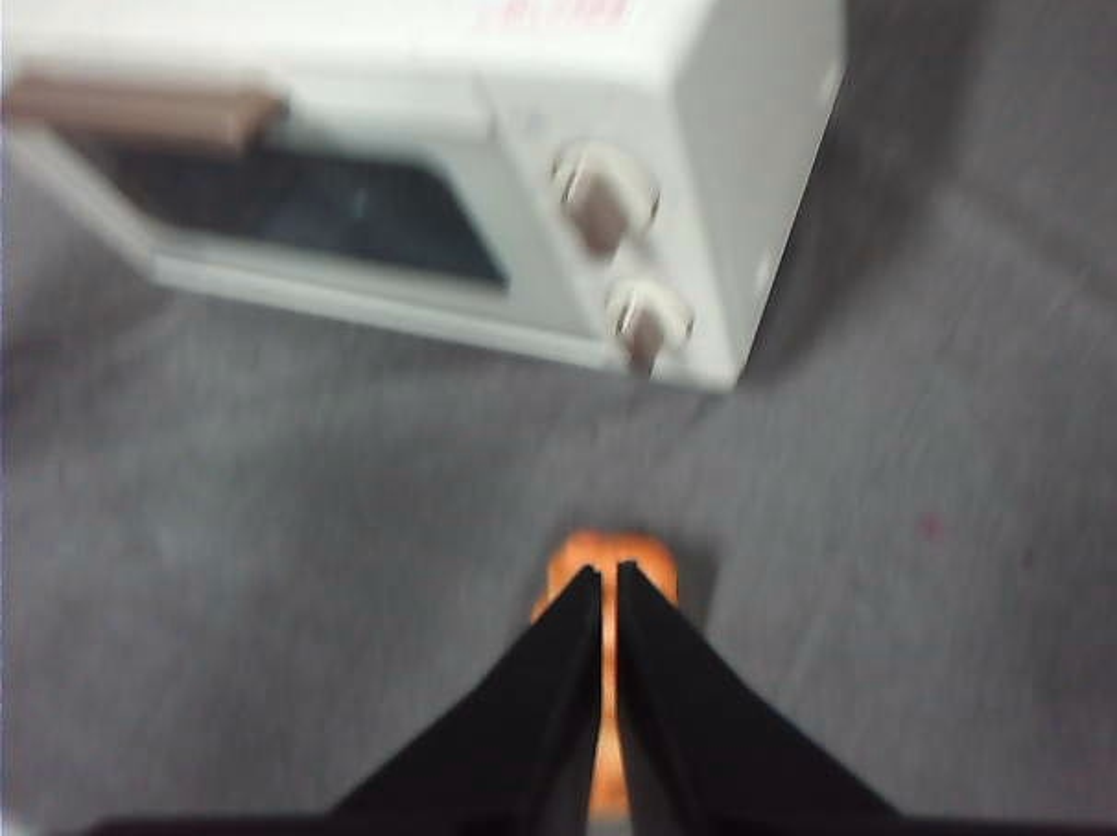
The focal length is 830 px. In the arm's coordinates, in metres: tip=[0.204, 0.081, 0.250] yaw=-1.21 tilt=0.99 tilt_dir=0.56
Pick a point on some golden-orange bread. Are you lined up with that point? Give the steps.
Golden-orange bread: at (587, 549)
Spot straight below the gripper: (773, 810)
Error right in the image ≈ -0.063 m
Error up in the image ≈ 0.093 m
Image right, in the arm's axes = (cos(yaw), sin(yaw)) = (cos(-1.21), sin(-1.21)) = (0.353, -0.936)
Image up, in the arm's axes = (-sin(yaw), cos(yaw)) = (0.936, 0.353)
Move = error right × image right + error up × image up = -0.063 × (0.353, -0.936) + 0.093 × (0.936, 0.353) = (0.065, 0.092) m
Target = tip + move = (0.204, 0.081) + (0.065, 0.092) = (0.269, 0.173) m
Length of the move = √(0.065² + 0.092²) = 0.113 m
Lined up (within 0.02 m)? 0.113 ≥ 0.02, so no
